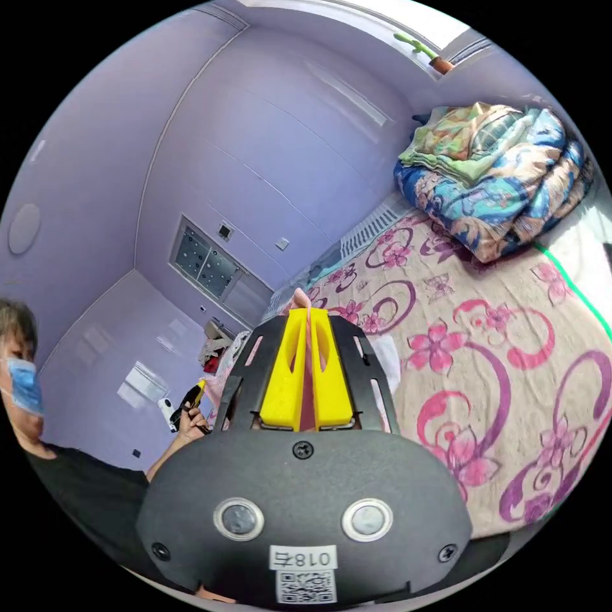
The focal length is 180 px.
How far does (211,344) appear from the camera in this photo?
247.4 centimetres

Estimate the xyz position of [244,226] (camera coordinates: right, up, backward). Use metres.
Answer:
(-0.570, 0.731, -1.537)

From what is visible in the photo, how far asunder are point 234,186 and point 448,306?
1.688 metres

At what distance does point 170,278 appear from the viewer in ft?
7.317

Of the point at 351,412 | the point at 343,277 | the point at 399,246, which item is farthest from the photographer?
the point at 343,277

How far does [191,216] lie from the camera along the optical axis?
1.549 metres

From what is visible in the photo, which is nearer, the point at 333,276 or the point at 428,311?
the point at 428,311

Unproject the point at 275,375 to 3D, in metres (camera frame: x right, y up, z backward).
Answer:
(-0.013, -0.029, -0.073)

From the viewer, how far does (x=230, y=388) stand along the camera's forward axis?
0.067 meters

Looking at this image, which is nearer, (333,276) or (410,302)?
(410,302)

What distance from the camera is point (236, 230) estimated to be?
157.6 cm

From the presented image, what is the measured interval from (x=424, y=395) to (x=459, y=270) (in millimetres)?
299

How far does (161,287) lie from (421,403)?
3379mm

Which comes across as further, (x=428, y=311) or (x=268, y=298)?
(x=268, y=298)

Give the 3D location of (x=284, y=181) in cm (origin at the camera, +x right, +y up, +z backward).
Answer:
(-16.6, 96.2, -121.9)

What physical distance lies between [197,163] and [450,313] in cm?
202.6

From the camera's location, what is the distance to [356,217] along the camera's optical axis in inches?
50.59

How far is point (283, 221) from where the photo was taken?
143.6cm

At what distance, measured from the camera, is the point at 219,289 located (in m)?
2.171

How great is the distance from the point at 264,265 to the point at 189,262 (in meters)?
1.079

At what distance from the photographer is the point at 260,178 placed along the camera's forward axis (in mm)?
1227

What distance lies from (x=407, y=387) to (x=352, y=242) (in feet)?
3.310

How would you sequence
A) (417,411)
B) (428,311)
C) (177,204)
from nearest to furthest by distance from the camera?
(417,411)
(428,311)
(177,204)
